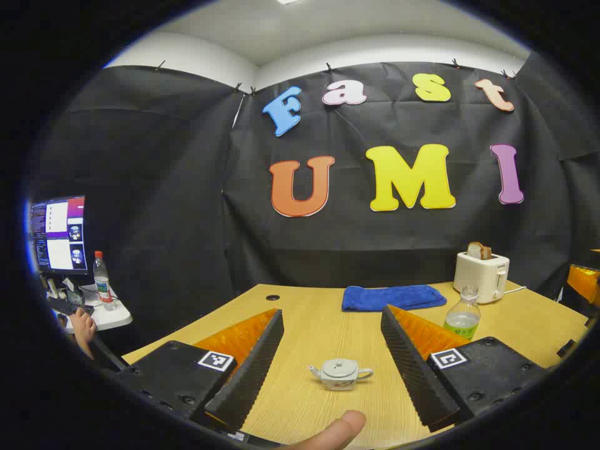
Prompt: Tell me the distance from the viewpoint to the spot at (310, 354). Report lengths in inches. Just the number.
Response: 13.0

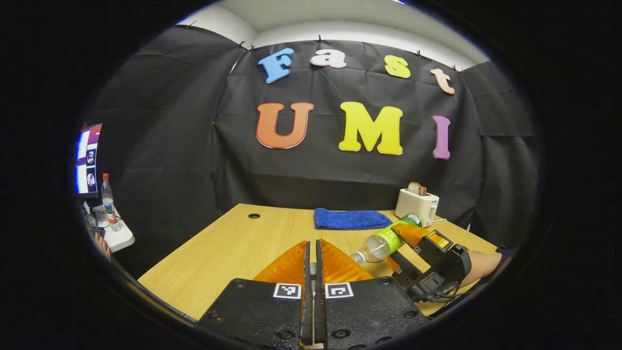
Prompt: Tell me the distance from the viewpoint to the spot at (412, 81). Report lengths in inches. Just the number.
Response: 24.6

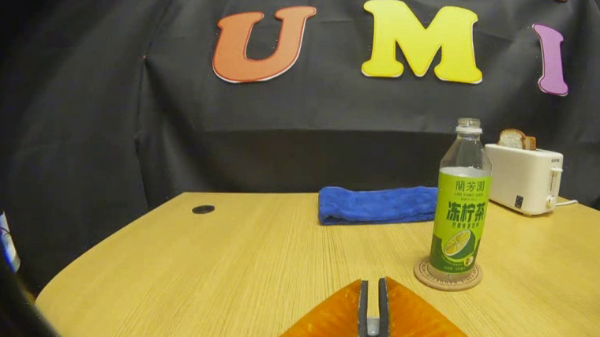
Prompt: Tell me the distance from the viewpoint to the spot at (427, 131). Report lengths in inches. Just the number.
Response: 22.0

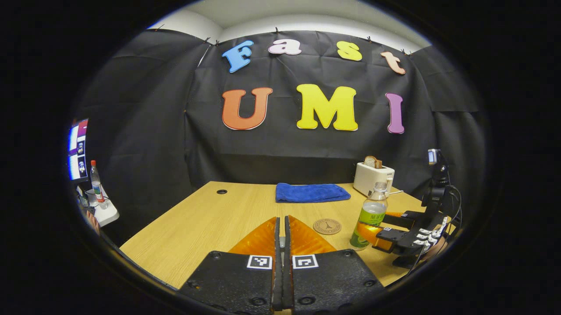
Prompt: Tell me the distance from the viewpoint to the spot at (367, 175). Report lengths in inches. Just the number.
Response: 21.6

